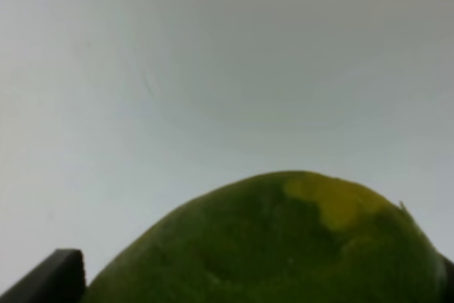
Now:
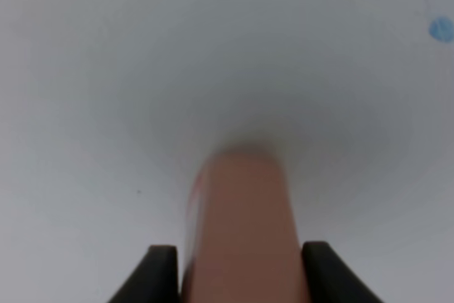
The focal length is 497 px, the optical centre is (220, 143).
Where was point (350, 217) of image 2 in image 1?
out of view
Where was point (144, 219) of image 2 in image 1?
out of view
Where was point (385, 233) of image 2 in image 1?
out of view
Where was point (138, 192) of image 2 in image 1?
out of view
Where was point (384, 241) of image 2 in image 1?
out of view
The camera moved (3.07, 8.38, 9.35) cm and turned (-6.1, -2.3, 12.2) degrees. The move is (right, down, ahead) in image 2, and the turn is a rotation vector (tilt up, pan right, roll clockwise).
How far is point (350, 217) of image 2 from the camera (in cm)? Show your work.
In image 1: out of view, so can't triangulate
Estimated depth ≈ 16.8 cm
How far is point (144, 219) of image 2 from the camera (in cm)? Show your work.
In image 1: out of view, so can't triangulate
Estimated depth ≈ 16.5 cm
